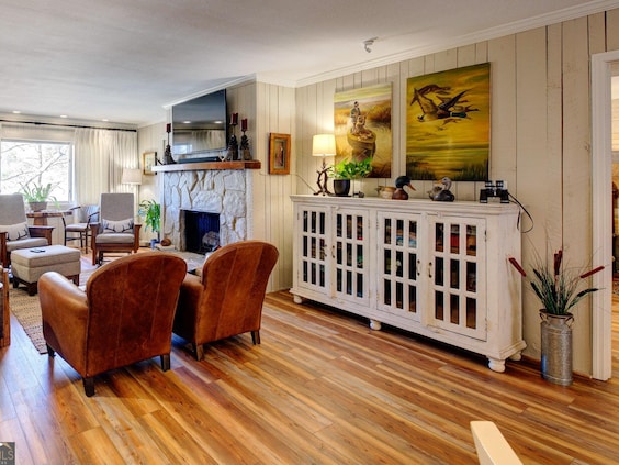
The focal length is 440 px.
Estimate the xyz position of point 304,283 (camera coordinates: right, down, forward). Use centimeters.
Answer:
(-5, 52, 456)

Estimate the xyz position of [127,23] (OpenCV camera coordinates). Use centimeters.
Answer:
(-131, -150, 316)

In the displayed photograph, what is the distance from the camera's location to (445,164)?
3677 mm

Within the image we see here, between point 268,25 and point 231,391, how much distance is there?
8.38 ft

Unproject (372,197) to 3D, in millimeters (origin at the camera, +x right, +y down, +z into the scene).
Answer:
(618, -345, 4382)

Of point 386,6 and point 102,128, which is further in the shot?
point 102,128

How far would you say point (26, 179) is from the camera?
301 inches

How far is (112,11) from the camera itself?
2.94 m

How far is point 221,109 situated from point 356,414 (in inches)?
150

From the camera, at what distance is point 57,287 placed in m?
2.74

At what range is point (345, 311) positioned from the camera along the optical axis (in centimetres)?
437

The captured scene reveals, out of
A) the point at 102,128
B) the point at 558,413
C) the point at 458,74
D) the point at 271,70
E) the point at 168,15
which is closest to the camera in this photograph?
the point at 558,413

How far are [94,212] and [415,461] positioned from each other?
24.5 ft

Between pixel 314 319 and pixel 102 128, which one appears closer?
pixel 314 319

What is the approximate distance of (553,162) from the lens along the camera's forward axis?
309cm

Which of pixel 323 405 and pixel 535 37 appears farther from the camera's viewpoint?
pixel 535 37

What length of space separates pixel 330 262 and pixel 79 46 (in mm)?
2871

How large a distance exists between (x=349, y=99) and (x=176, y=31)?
6.00 ft

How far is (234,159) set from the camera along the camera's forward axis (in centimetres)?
493

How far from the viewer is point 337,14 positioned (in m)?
3.05

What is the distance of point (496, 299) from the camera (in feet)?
9.94

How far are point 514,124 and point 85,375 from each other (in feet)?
10.9

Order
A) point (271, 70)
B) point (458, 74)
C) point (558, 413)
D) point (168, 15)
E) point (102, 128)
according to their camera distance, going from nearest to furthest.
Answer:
1. point (558, 413)
2. point (168, 15)
3. point (458, 74)
4. point (271, 70)
5. point (102, 128)
